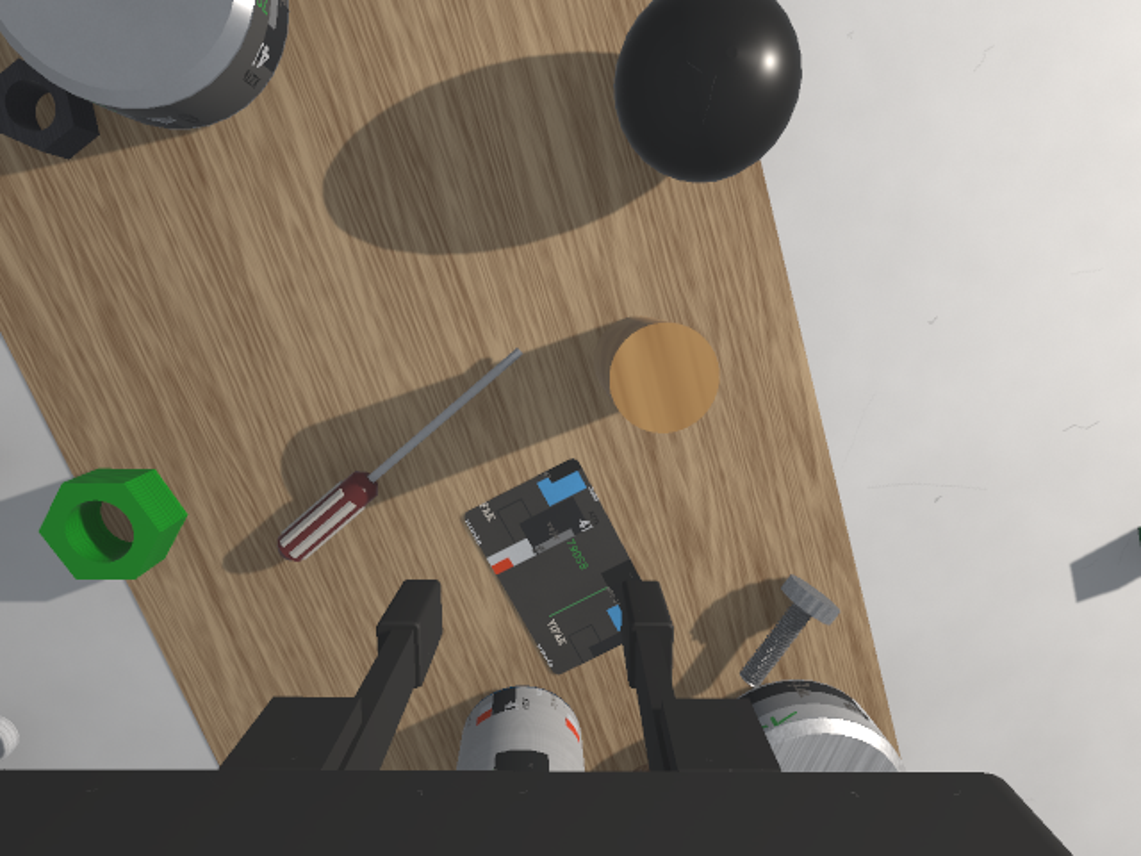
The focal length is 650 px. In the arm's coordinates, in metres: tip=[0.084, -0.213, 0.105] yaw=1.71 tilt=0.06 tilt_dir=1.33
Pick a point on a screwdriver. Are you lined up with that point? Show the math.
Screwdriver: pixel (362, 485)
Where the gripper would land: (534, 484)
Gap right in the picture ≈ -0.067 m
Gap up in the picture ≈ 0.003 m
Picture right, in the arm's axes = (cos(yaw), sin(yaw)) = (cos(1.71), sin(1.71)) = (-0.139, 0.990)
Picture up, in the arm's axes = (-sin(yaw), cos(yaw)) = (-0.990, -0.139)
Move = gap right · picture right + gap up · picture up = -0.067 · (-0.139, 0.990) + 0.003 · (-0.990, -0.139) = (0.006, -0.067) m
Target = tip + move = (0.084, -0.213) + (0.006, -0.067) = (0.090, -0.280) m
Length of the move = √(0.006² + (-0.067)²) = 0.067 m
Lined up (within 0.02 m)? 0.067 ≥ 0.02, so no
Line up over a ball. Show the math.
Ball: pixel (706, 84)
Where the gripper would land: (534, 484)
Gap right in the picture ≈ 0.052 m
Gap up in the picture ≈ 0.137 m
Picture right, in the arm's axes = (cos(yaw), sin(yaw)) = (cos(1.71), sin(1.71)) = (-0.139, 0.990)
Picture up, in the arm's axes = (-sin(yaw), cos(yaw)) = (-0.990, -0.139)
Move = gap right · picture right + gap up · picture up = 0.052 · (-0.139, 0.990) + 0.137 · (-0.990, -0.139) = (-0.143, 0.032) m
Target = tip + move = (0.084, -0.213) + (-0.143, 0.032) = (-0.059, -0.181) m
Length of the move = √((-0.143)² + 0.032²) = 0.147 m
Lined up already (within 0.02 m)? 0.147 ≥ 0.02, so no
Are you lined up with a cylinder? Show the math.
Cylinder: pixel (656, 373)
Where the gripper would land: (534, 484)
Gap right in the picture ≈ 0.040 m
Gap up in the picture ≈ 0.053 m
Picture right, in the arm's axes = (cos(yaw), sin(yaw)) = (cos(1.71), sin(1.71)) = (-0.139, 0.990)
Picture up, in the arm's axes = (-sin(yaw), cos(yaw)) = (-0.990, -0.139)
Move = gap right · picture right + gap up · picture up = 0.040 · (-0.139, 0.990) + 0.053 · (-0.990, -0.139) = (-0.058, 0.032) m
Target = tip + move = (0.084, -0.213) + (-0.058, 0.032) = (0.026, -0.181) m
Length of the move = √((-0.058)² + 0.032²) = 0.066 m
Lined up (within 0.02 m)? 0.066 ≥ 0.02, so no
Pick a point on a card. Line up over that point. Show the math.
Card: pixel (557, 562)
Where the gripper would land: (534, 484)
Gap right in the picture ≈ 0.010 m
Gap up in the picture ≈ -0.035 m
Picture right, in the arm's axes = (cos(yaw), sin(yaw)) = (cos(1.71), sin(1.71)) = (-0.139, 0.990)
Picture up, in the arm's axes = (-sin(yaw), cos(yaw)) = (-0.990, -0.139)
Move = gap right · picture right + gap up · picture up = 0.010 · (-0.139, 0.990) + (-0.035) · (-0.990, -0.139) = (0.033, 0.015) m
Target = tip + move = (0.084, -0.213) + (0.033, 0.015) = (0.117, -0.198) m
Length of the move = √(0.033² + 0.015²) = 0.036 m
Lined up already (within 0.02 m)? 0.036 ≥ 0.02, so no
